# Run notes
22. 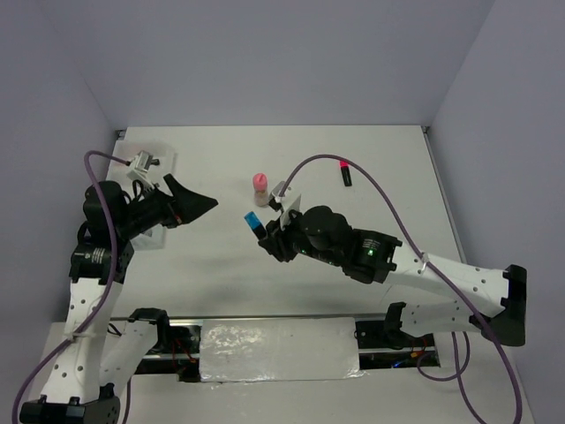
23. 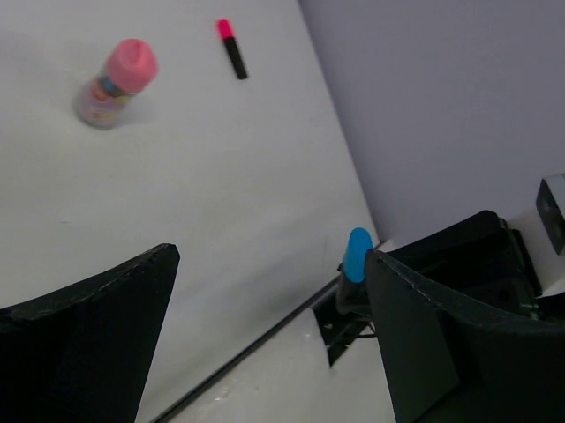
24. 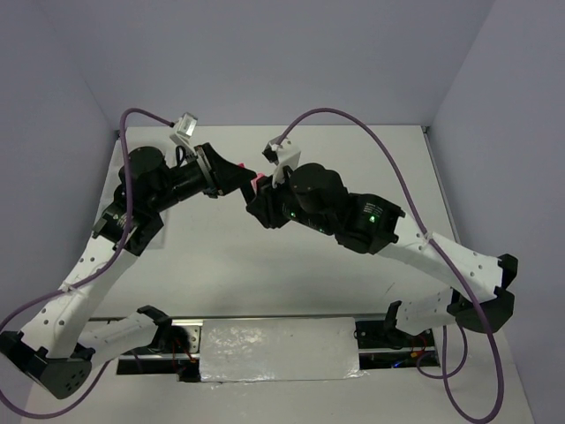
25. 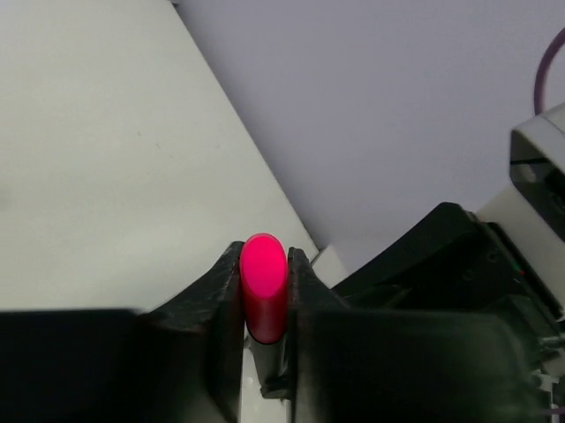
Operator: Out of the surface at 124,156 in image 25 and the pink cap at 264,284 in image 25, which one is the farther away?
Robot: I'd go with the surface at 124,156 in image 25.
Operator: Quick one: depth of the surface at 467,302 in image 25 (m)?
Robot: Somewhere near 0.162 m.
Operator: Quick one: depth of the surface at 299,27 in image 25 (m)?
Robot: I'd estimate 0.727 m.
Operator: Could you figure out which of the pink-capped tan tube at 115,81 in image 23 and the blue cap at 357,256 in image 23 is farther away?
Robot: The pink-capped tan tube is further away.
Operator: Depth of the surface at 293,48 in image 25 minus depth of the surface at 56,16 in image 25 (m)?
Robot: Just about 0.182 m.
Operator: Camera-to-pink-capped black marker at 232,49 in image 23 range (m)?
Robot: 0.616 m, roughly.
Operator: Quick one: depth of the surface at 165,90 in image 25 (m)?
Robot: Approximately 0.692 m.
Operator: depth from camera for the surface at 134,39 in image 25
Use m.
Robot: Depth: 0.679 m.
